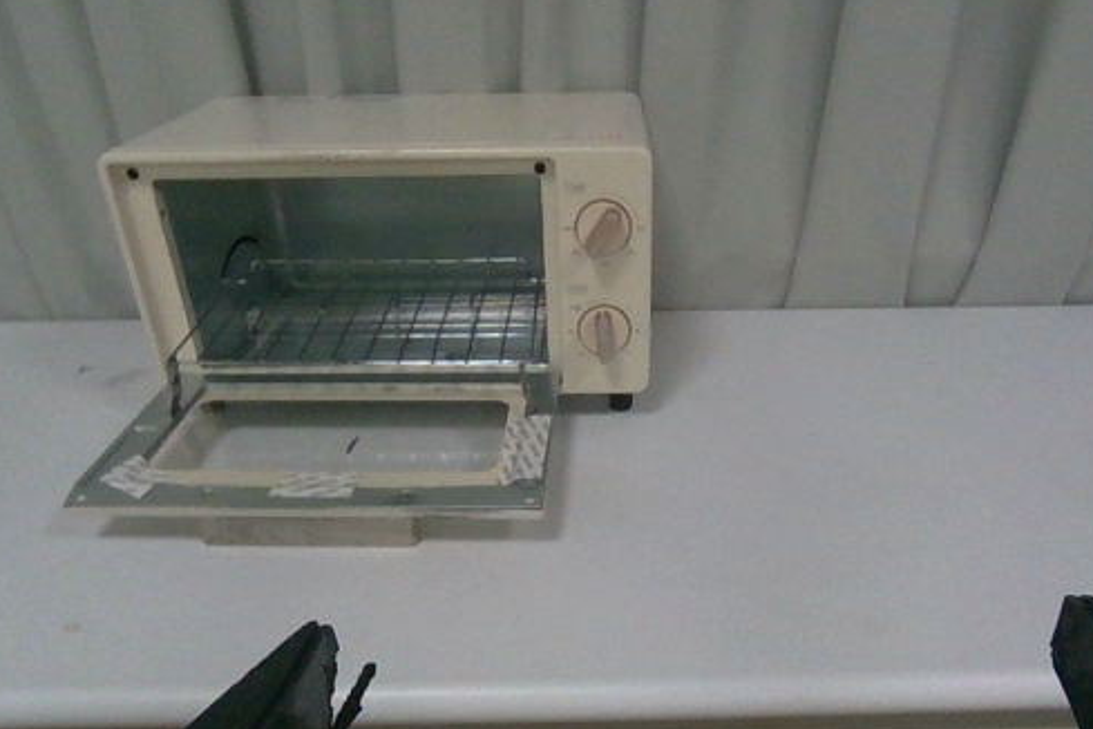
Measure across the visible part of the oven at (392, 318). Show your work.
Actual size ≈ 35.8 cm
Edges: (144, 318), (649, 318)
Size in pixels = 649 - 144 = 505 px
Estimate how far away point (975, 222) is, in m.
0.780
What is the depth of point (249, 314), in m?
0.720
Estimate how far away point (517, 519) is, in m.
0.559
